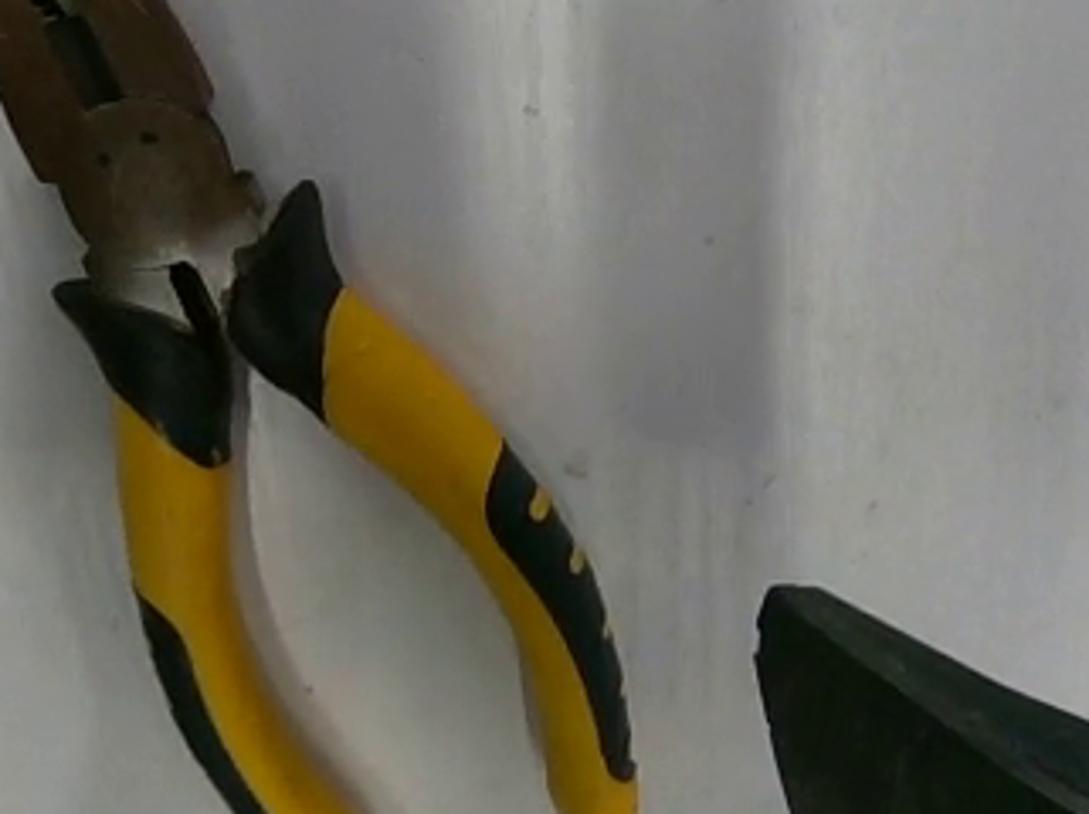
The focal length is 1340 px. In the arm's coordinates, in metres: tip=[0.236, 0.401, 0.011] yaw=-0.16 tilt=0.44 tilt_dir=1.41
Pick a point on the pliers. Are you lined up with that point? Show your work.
Pliers: pixel (201, 276)
Where the gripper would land: (356, 505)
Error right in the image ~ -0.017 m
Error up in the image ~ 0.034 m
Image right, in the arm's axes = (cos(yaw), sin(yaw)) = (cos(-0.16), sin(-0.16)) = (0.987, -0.159)
Image up, in the arm's axes = (-sin(yaw), cos(yaw)) = (0.159, 0.987)
Move = error right * image right + error up * image up = -0.017 * (0.987, -0.159) + 0.034 * (0.159, 0.987) = (-0.011, 0.036) m
New position = tip + move = (0.236, 0.401) + (-0.011, 0.036) = (0.225, 0.437) m
Distance to move = sqrt((-0.011)**2 + 0.036**2) = 0.038 m
Lined up (within 0.02 m)? 0.038 >= 0.02, so no
